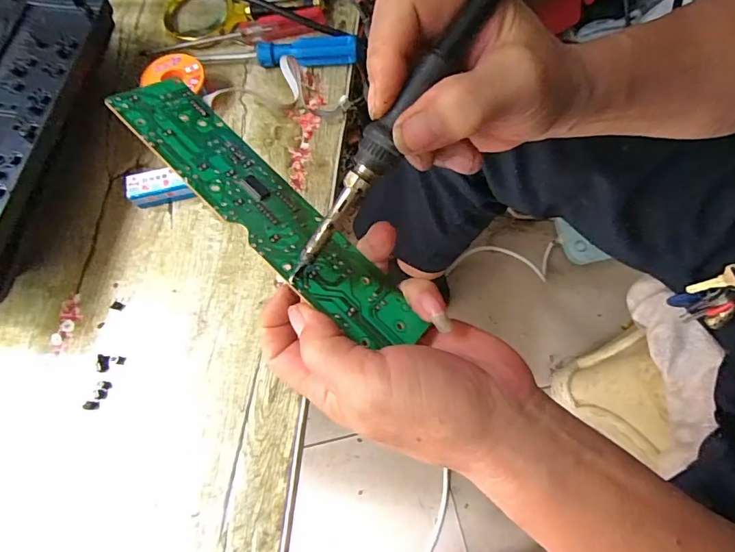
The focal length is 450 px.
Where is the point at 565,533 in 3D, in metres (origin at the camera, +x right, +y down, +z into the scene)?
(0.085, 0.110, 0.193)

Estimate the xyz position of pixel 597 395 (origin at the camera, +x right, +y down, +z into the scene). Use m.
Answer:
(0.333, 0.172, 0.651)

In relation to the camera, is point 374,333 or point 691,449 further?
point 691,449

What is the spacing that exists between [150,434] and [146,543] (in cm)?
6.7

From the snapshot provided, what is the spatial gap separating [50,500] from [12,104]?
29.6 cm

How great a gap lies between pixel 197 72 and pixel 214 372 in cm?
25.0

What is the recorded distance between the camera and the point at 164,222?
367 millimetres

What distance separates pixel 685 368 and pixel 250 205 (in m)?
0.491

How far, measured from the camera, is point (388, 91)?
0.653 feet

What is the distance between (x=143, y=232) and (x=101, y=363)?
0.350 ft

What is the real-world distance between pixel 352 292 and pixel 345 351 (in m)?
0.043

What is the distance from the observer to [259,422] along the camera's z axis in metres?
0.310

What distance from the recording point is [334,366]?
0.200 metres

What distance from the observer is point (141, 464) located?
309 millimetres

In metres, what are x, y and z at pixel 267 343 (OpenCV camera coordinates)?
(-0.053, 0.036, 0.238)

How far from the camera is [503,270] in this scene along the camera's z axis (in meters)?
0.824

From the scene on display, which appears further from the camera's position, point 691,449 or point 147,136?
point 691,449

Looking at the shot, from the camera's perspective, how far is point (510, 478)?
0.194 m

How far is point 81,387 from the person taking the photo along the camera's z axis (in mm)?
324

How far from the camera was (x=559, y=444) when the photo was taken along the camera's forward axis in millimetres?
203

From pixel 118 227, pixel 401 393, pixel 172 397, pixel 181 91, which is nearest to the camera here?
pixel 401 393

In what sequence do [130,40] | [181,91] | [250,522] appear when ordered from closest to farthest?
[181,91] → [250,522] → [130,40]

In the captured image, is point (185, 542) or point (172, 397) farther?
point (172, 397)
